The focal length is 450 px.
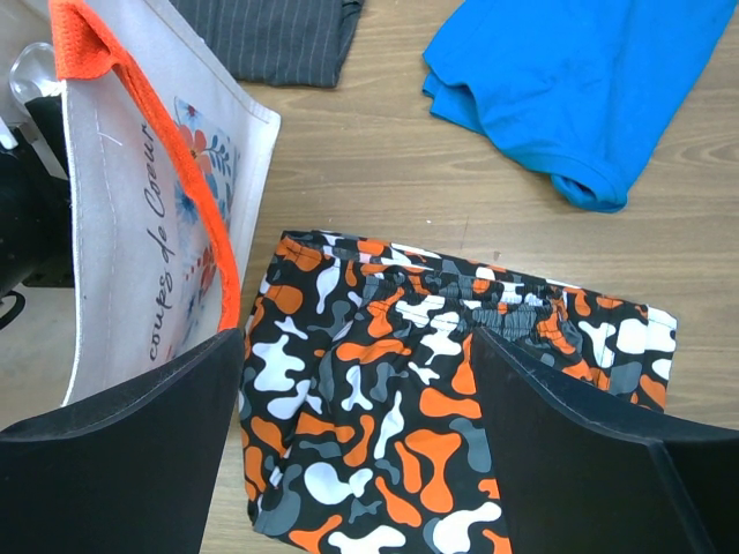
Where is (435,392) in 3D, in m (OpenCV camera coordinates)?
(0.051, 0.091, 0.364)

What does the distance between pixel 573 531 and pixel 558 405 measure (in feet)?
0.068

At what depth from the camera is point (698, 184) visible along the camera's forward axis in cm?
39.5

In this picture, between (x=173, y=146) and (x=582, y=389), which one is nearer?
(x=582, y=389)

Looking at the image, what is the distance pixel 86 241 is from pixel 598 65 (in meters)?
0.408

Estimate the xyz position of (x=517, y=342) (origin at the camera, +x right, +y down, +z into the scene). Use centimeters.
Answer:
(11.5, 5.0, 35.8)

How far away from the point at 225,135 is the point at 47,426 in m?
0.317

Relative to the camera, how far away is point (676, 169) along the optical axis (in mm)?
399

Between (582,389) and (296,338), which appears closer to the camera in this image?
(582,389)

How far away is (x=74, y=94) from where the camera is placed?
18.2 centimetres

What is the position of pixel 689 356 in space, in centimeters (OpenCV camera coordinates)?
(26.6, 6.4, 37.5)

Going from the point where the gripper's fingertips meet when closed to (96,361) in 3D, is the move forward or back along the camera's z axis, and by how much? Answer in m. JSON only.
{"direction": "forward", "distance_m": 0.042}

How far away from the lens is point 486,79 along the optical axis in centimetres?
40.0

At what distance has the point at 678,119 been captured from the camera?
0.405 m

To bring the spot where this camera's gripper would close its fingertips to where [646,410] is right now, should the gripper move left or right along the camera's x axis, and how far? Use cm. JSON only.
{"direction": "right", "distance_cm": 5.6}

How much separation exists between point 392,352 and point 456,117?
225 millimetres

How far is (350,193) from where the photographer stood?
42.6 cm

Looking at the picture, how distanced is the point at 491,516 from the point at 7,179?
1.269 ft

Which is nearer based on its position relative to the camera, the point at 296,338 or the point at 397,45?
the point at 296,338

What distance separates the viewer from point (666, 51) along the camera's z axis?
0.402 m

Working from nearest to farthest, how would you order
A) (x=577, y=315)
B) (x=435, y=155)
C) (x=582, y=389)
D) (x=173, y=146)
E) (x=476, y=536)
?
(x=582, y=389) → (x=173, y=146) → (x=476, y=536) → (x=577, y=315) → (x=435, y=155)

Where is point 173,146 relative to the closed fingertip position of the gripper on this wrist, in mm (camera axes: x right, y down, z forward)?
(-102, -92, 97)

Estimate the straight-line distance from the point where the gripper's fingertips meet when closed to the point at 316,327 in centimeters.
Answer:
25.1

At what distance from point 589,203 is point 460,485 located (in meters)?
0.257

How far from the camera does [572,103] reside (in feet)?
1.270

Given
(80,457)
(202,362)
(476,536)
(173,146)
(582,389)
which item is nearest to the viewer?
(80,457)

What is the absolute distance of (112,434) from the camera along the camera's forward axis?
0.075 metres
